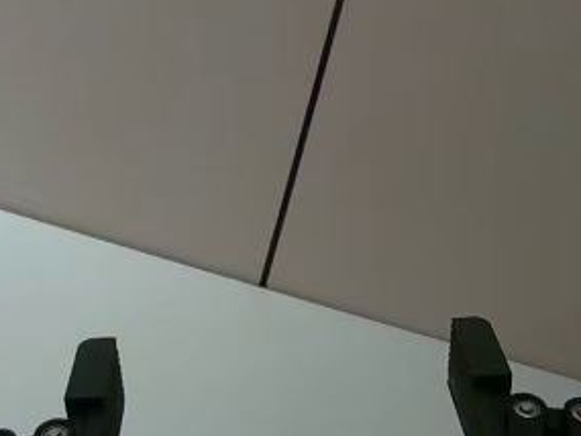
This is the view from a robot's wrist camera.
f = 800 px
Looking through the camera, pixel (284, 327) is about 0.567m away.
Straight-line distance, pixel (280, 13) to pixel (533, 271): 0.248m.
Looking through the camera, pixel (533, 271) is about 0.562m away.
Going straight from pixel (294, 229) to pixel (284, 212) covers 0.014m.
